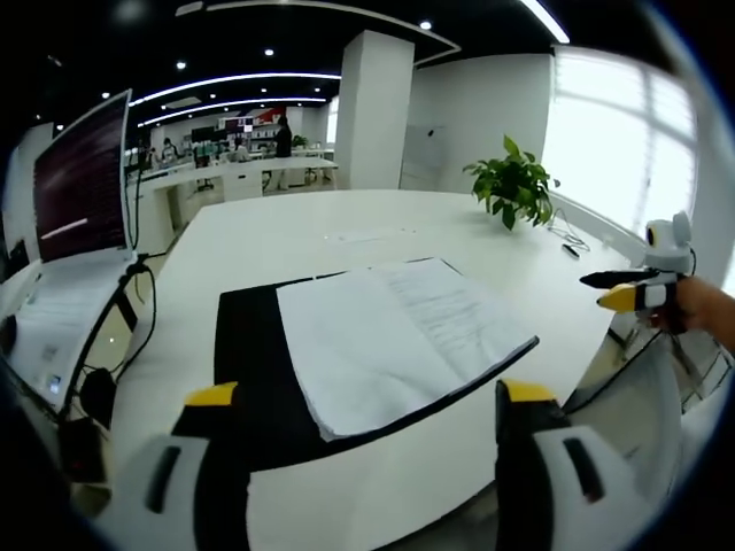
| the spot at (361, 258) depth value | 1.8 feet |
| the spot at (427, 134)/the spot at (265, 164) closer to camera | the spot at (265, 164) |
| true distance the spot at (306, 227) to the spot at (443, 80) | 12.3 feet |
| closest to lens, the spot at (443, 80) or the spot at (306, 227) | the spot at (306, 227) |
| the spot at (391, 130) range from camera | 8.8 feet |
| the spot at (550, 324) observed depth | 1.3 feet |
